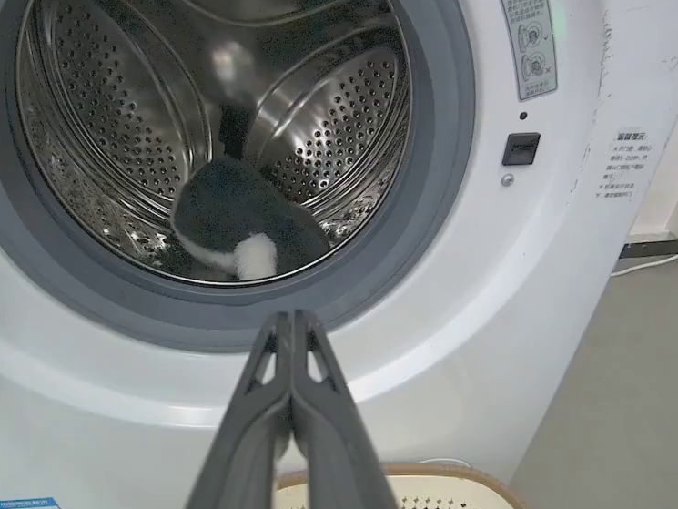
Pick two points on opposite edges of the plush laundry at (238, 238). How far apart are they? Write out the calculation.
Real span: about 12.9 cm
Edges: (214, 268), (278, 190)
Apparent span = sqrt((278 - 214)^2 + (268 - 190)^2) = 101 px
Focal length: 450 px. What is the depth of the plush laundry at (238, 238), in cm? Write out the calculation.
Distance = focal length * real span / apparent span = 450 * 12.9 / 101 = 57.5 cm
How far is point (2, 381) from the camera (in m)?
0.363
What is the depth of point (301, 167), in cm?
69.0
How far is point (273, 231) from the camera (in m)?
0.552
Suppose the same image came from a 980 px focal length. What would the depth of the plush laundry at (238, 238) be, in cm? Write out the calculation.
Distance = focal length * real span / apparent span = 980 * 12.9 / 101 = 125.2 cm
